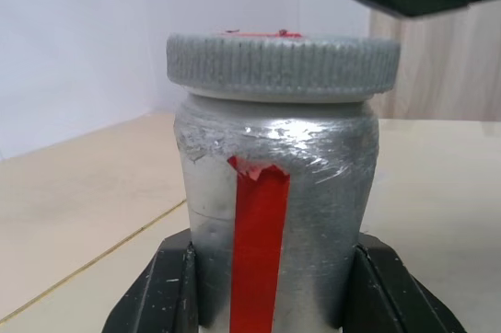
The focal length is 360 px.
- Okay, and how long is the lid (mm)? Number only.
= 42
- depth from camera for the jar
(in mm) Number only.
= 69
